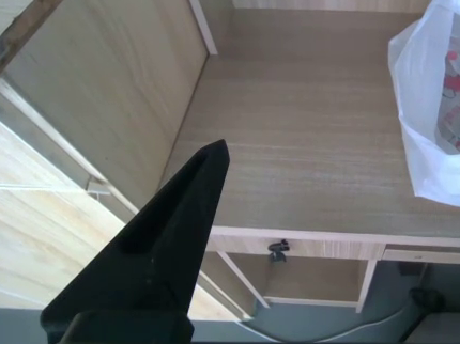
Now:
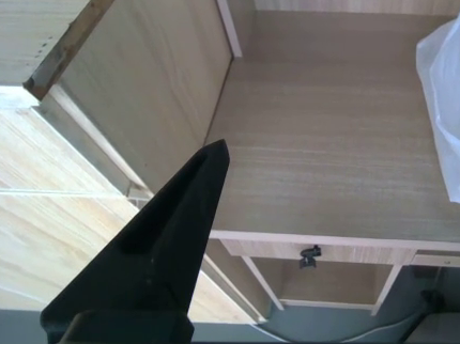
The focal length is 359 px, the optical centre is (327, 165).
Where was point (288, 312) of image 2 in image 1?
[274, 310]
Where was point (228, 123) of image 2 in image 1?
[200, 119]
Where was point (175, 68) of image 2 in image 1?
[141, 65]
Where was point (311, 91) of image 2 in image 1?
[284, 88]
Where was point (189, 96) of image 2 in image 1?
[158, 92]
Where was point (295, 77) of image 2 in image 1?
[269, 74]
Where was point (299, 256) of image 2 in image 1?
[268, 251]
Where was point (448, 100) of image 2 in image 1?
[414, 96]
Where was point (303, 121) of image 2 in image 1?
[274, 117]
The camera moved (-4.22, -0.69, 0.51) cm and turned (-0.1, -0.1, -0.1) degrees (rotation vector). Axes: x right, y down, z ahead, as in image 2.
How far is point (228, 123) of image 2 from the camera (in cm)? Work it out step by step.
In image 1: (200, 119)
Lens distortion: small
Without the rotation = (200, 119) rotated by (0.1, 0.1, 0.1) degrees = (201, 118)
Disparity in x = 201 − 228 = -27 px
Pixels from centre = 201 − 327 = -126 px
Depth = (focal length × move right − pixels from centre × move ahead) ÷ disparity = (359 × (-4.22) − (-126) × 0.51) ÷ (-27) = (-1514.98 − (-64.26)) ÷ (-27) = -1450.72 ÷ (-27) = 53.7 cm
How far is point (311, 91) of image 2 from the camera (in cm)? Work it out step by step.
In image 1: (284, 88)
Lens distortion: small
Without the rotation = (284, 88) rotated by (0.1, 0.1, 0.1) degrees = (285, 87)
Disparity in x = 285 − 311 = -26 px
Pixels from centre = 285 − 327 = -42 px
Depth = (focal length × move right − pixels from centre × move ahead) ÷ disparity = (359 × (-4.22) − (-42) × 0.51) ÷ (-26) = (-1514.98 − (-21.42)) ÷ (-26) = -1493.56 ÷ (-26) = 57.4 cm
